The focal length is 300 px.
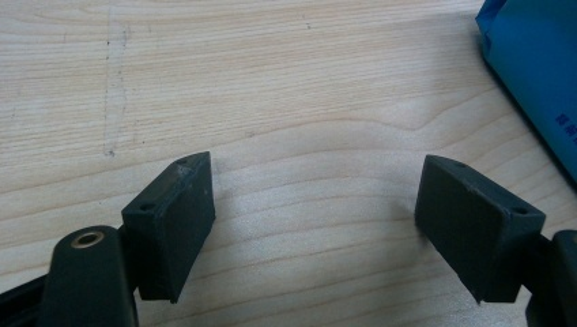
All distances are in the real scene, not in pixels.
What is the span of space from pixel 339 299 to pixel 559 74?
10.9cm

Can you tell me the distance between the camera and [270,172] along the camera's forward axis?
111mm

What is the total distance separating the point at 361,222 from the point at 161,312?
70 mm

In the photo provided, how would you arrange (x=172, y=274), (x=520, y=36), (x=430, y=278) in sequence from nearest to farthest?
(x=172, y=274), (x=430, y=278), (x=520, y=36)

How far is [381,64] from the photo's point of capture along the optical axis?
13.8 centimetres

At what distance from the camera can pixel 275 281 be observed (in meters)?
0.094

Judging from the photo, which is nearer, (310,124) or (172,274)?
(172,274)

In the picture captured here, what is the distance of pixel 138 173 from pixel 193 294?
0.050 metres

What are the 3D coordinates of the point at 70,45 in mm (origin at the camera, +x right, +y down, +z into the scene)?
(-106, -58, 143)

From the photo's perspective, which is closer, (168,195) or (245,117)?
(168,195)

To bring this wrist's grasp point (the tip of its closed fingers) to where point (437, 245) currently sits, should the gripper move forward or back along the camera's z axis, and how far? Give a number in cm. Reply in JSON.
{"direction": "back", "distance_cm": 3.2}

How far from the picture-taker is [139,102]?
0.126 metres

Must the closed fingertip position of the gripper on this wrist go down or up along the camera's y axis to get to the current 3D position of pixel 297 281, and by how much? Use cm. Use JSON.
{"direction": "down", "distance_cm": 3.0}

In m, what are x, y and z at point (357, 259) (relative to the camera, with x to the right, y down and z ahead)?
(0.022, 0.031, 0.097)

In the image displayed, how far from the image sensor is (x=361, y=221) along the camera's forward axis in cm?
10.3

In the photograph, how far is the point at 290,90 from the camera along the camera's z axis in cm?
13.0

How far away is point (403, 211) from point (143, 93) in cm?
11.7

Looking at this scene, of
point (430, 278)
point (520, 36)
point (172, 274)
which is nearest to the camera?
point (172, 274)

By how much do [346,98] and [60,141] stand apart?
118 mm

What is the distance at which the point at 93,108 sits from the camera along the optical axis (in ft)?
0.410

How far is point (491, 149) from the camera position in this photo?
116 millimetres

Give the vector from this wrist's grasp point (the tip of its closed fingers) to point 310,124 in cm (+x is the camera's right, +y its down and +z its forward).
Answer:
(0.0, -2.4, 0.8)

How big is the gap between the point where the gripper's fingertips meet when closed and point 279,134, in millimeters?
24

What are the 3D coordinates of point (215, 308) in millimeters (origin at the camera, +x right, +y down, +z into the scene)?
(-22, 44, 90)

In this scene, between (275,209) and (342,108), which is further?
(342,108)

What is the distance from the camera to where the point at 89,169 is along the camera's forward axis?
111 mm

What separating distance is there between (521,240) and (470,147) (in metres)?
0.065
